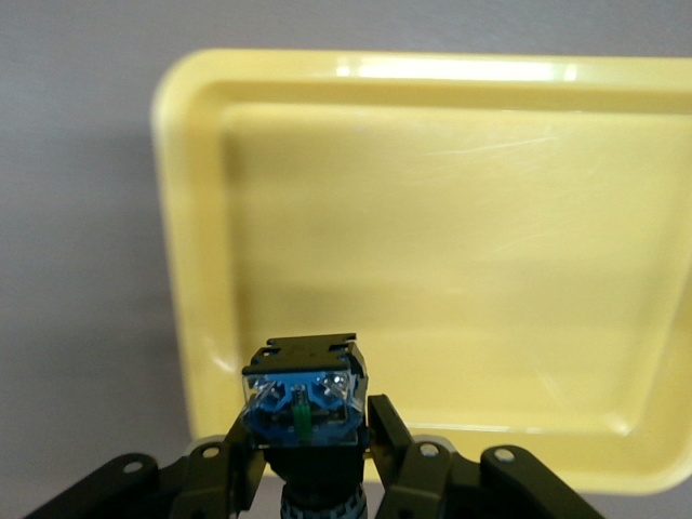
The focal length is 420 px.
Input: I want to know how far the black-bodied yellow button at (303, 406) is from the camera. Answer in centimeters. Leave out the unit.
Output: 12.6
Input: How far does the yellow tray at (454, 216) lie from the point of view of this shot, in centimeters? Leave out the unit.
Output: 24.8
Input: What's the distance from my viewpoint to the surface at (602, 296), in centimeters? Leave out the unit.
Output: 26.0
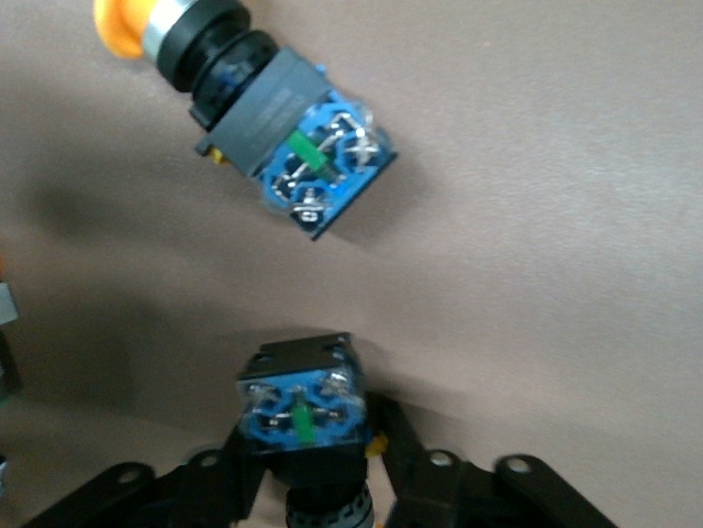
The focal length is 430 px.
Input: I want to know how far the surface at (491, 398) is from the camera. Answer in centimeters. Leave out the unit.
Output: 14.9
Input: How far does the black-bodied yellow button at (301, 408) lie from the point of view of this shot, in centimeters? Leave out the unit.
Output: 12.0
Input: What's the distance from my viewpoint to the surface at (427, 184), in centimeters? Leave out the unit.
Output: 13.7
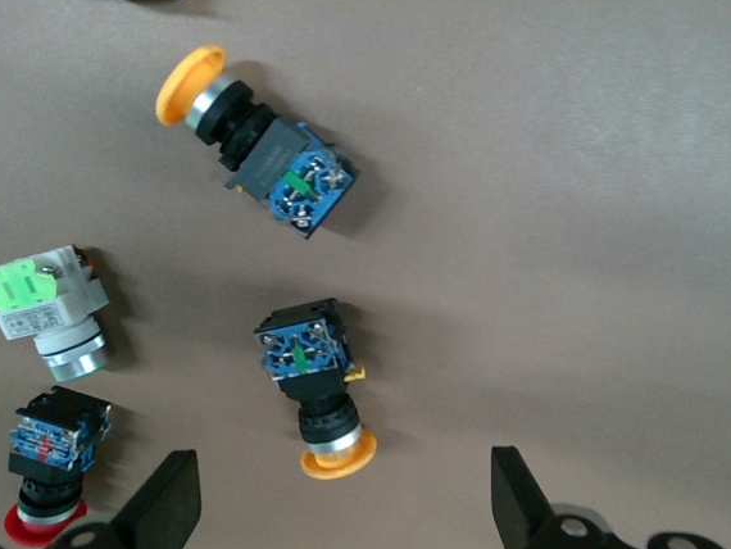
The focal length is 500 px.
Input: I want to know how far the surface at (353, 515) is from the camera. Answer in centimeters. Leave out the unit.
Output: 28.1
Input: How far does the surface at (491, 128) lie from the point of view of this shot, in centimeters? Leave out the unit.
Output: 21.2
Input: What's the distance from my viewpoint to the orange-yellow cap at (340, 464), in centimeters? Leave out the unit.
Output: 23.7
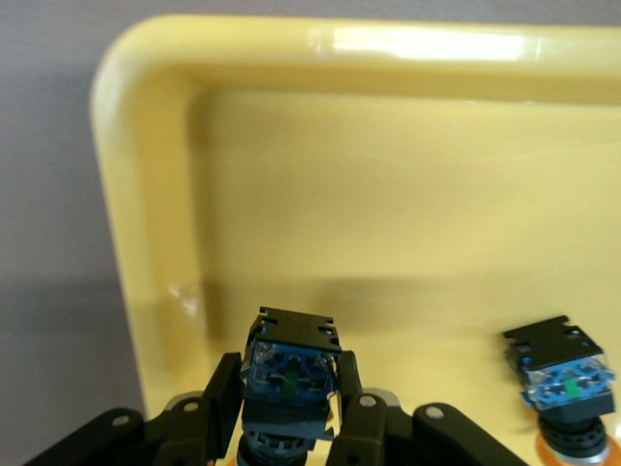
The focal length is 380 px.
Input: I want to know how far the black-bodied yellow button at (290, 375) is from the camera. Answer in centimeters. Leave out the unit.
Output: 13.6
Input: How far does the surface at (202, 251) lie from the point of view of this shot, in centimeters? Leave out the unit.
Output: 18.4
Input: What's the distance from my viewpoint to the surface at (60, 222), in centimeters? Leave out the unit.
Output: 18.3
